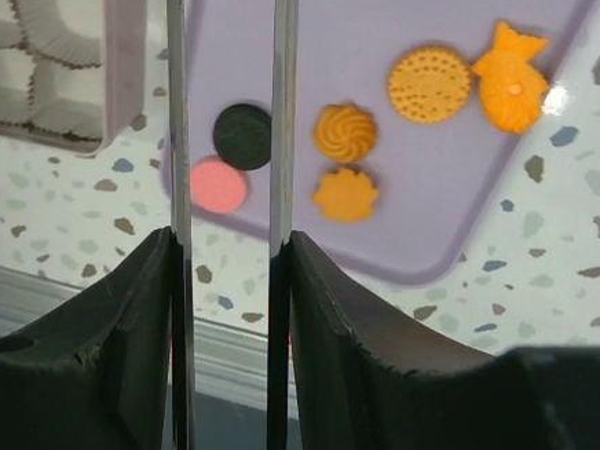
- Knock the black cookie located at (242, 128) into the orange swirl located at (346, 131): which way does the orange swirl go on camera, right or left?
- right
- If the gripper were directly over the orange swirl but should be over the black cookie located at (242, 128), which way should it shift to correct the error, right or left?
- left
